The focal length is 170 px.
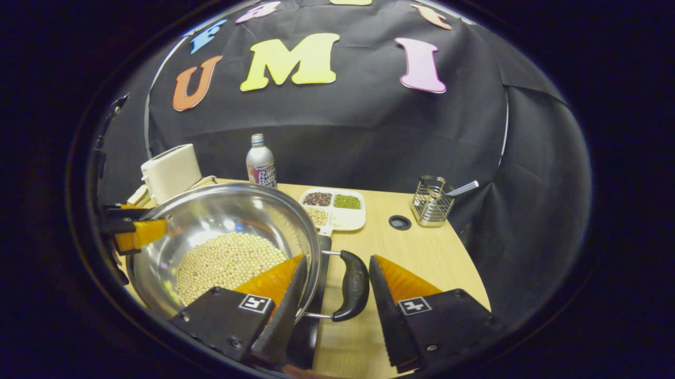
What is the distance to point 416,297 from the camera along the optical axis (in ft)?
0.24

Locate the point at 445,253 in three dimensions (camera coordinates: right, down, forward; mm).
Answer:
(215, 138, 269)

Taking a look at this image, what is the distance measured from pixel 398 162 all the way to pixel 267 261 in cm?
53.4

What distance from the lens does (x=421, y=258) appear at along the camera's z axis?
26.5 cm

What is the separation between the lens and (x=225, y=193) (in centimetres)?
24.0

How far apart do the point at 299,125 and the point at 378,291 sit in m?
0.57

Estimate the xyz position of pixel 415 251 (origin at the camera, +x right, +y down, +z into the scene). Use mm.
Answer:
(146, 127, 282)

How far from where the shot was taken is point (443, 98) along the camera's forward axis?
41.1 centimetres

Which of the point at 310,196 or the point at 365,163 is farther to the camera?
the point at 365,163

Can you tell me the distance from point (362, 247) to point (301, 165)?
427 mm

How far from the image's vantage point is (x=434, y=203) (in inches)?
12.81

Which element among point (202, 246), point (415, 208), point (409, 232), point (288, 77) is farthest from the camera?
point (288, 77)

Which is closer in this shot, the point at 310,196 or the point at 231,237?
the point at 231,237

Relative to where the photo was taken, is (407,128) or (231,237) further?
(407,128)

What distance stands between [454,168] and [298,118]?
0.61 metres

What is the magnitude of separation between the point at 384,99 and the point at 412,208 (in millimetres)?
400

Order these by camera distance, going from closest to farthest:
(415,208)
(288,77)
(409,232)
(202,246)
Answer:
(202,246) → (409,232) → (415,208) → (288,77)

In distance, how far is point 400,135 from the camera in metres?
0.52

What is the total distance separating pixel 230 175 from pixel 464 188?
31.39 inches

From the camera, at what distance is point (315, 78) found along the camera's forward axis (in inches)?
17.27

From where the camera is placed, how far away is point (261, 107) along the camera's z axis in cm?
48.7

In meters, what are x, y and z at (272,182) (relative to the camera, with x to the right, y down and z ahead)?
(-0.154, -0.030, 0.373)

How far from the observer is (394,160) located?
1.861ft
